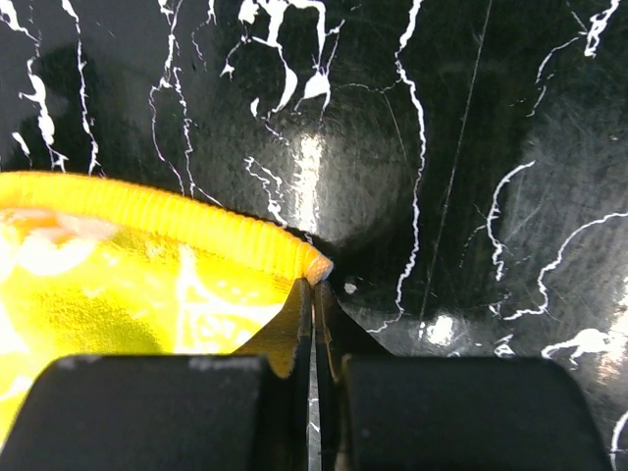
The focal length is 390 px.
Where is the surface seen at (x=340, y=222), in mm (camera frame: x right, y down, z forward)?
(8, -6, 141)

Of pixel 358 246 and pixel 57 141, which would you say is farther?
pixel 57 141

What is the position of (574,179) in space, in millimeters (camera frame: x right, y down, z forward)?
(77, -18, 114)

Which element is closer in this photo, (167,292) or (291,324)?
(291,324)

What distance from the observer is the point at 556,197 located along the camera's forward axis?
117mm

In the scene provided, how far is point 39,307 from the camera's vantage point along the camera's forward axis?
16.9 cm

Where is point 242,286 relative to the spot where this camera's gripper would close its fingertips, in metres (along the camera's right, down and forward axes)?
(-0.028, -0.001, 0.004)

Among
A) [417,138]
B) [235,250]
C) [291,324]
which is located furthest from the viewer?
[235,250]

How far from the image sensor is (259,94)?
5.33 inches

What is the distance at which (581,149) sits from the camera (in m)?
0.111

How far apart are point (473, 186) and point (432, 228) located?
0.019 metres

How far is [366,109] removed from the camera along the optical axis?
0.126 metres

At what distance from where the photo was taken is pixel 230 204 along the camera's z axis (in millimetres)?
153

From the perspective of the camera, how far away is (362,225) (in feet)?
0.456

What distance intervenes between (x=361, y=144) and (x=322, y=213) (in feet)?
0.094

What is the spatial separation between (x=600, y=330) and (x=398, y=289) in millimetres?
66

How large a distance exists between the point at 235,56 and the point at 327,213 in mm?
64

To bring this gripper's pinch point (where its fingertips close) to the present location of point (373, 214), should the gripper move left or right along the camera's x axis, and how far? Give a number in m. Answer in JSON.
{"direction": "right", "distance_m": 0.021}

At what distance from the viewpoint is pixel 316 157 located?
0.136m

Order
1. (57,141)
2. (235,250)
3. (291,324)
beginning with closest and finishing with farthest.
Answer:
(291,324), (235,250), (57,141)

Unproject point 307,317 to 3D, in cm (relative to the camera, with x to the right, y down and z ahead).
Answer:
(-0.3, 2.2, 10.8)

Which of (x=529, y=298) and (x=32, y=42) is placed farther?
(x=32, y=42)

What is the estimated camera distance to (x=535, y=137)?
0.373 ft

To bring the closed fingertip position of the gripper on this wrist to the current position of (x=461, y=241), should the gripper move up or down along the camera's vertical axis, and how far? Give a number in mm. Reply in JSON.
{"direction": "up", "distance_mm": 19}

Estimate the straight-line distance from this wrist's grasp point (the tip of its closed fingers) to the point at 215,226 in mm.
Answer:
46
